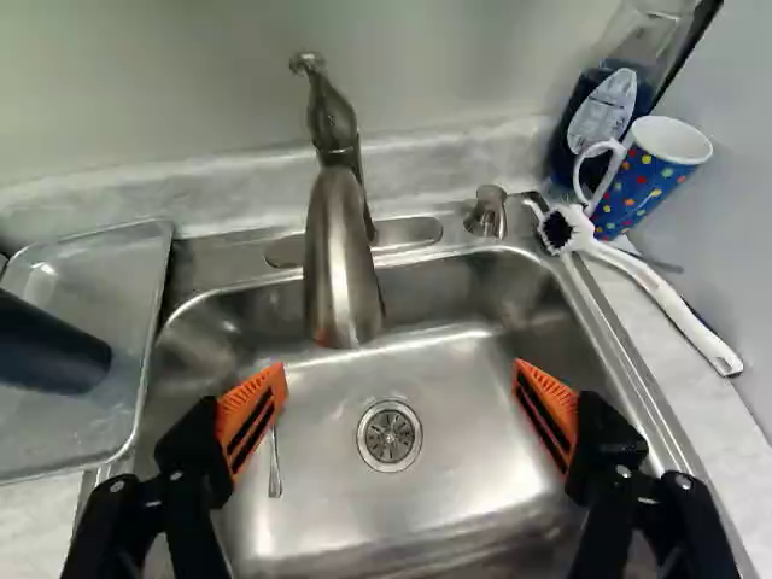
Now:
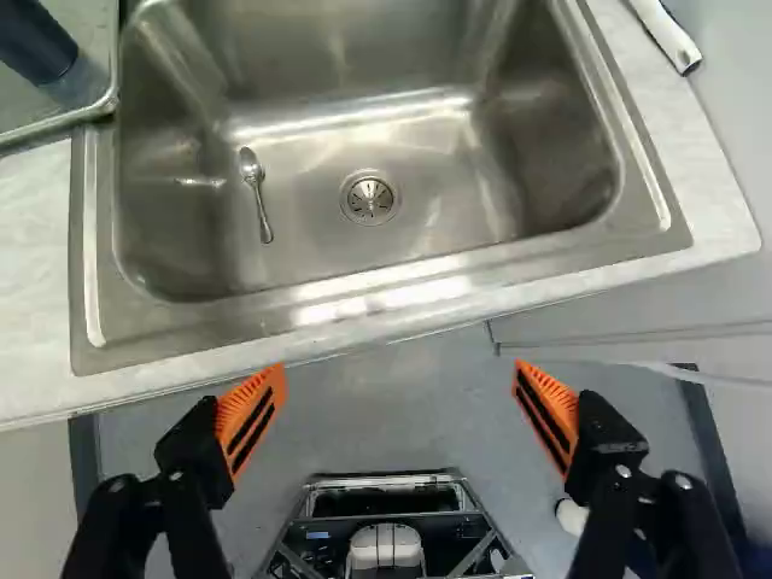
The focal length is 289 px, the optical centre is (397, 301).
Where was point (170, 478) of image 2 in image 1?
on the gripper
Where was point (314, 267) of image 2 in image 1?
[323, 533]
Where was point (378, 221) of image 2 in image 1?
[398, 466]
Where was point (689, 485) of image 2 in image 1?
on the gripper
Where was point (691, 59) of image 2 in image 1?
[733, 368]
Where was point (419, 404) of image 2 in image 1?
out of view
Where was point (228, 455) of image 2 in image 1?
on the gripper
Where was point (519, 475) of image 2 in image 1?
out of view
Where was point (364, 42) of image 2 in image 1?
[387, 304]
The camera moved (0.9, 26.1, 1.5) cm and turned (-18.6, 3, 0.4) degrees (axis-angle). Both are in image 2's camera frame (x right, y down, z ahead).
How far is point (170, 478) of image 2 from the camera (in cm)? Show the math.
In image 1: it moves with the camera, so can't triangulate
Estimated depth ≈ 10.0 cm
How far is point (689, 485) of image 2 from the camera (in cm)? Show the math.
In image 1: it moves with the camera, so can't triangulate
Estimated depth ≈ 9.6 cm
